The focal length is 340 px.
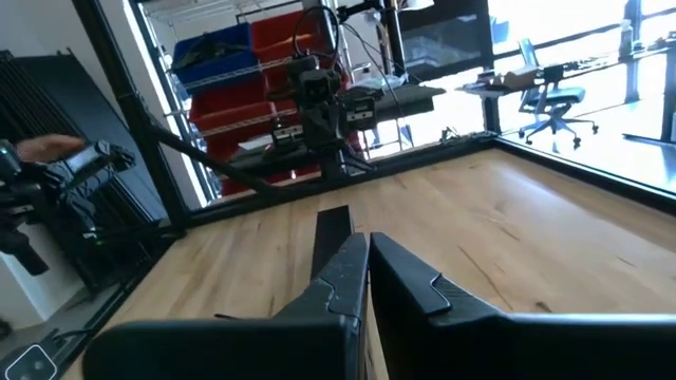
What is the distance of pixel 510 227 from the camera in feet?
1.464

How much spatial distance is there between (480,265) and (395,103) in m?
0.679

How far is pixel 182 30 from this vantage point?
2017mm

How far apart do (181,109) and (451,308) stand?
229.5cm

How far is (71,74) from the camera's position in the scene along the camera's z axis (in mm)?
2114

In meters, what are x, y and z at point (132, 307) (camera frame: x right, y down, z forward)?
(-0.291, 0.167, 0.484)

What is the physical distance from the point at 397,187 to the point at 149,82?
1961 millimetres

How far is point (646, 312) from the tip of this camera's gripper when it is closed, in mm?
313

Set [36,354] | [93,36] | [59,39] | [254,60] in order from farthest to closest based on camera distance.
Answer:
[59,39], [254,60], [93,36], [36,354]

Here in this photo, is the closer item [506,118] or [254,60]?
[254,60]

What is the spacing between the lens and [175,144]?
0.692 m

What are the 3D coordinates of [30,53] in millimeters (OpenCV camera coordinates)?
(-1819, -818, 2011)

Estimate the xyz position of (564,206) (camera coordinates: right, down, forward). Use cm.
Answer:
(31.2, 2.1, 46.3)

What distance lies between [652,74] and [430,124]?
2730 mm

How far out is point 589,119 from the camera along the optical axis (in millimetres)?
2705

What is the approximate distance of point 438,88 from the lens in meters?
1.037

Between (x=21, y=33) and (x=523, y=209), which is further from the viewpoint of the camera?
(x=21, y=33)

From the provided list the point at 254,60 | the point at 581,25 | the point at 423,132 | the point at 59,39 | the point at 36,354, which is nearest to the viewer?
the point at 36,354

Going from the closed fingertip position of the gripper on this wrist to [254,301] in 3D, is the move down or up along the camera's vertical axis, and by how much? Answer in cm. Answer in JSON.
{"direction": "down", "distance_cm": 12.1}

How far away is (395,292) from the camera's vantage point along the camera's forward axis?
74 mm

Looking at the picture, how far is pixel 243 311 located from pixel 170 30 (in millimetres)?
2124

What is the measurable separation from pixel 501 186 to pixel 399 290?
22.02 inches

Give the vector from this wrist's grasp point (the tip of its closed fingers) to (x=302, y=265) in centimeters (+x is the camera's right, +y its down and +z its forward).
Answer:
(-5.8, 8.7, 37.4)

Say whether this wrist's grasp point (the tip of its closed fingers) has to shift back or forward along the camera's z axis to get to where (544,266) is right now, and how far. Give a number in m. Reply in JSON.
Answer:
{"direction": "forward", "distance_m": 0.254}

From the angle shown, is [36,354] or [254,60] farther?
[254,60]

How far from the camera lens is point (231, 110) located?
6.254 ft

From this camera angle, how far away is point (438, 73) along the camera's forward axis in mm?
2835
